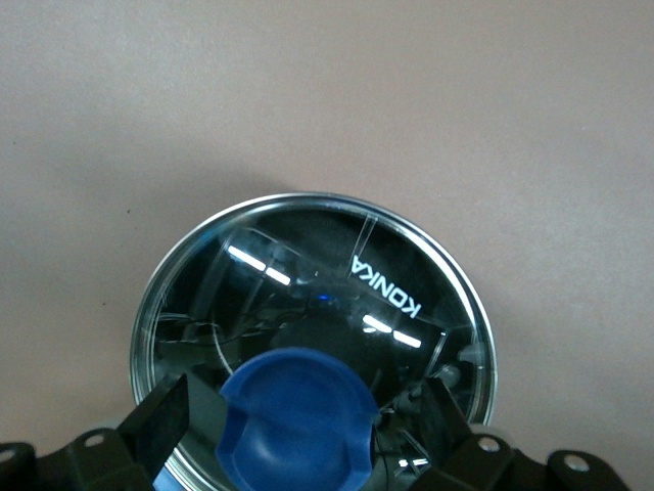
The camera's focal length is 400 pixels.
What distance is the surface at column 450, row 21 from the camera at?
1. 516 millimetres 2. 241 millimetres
2. 241 millimetres
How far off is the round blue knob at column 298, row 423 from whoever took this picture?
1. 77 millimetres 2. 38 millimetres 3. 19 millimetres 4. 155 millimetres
4. 155 millimetres
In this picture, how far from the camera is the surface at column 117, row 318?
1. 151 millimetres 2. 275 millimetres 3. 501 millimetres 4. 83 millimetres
2. 275 millimetres
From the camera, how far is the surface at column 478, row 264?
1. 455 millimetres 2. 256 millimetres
2. 256 millimetres
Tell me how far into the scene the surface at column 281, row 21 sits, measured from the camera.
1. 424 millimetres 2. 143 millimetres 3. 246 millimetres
3. 246 millimetres
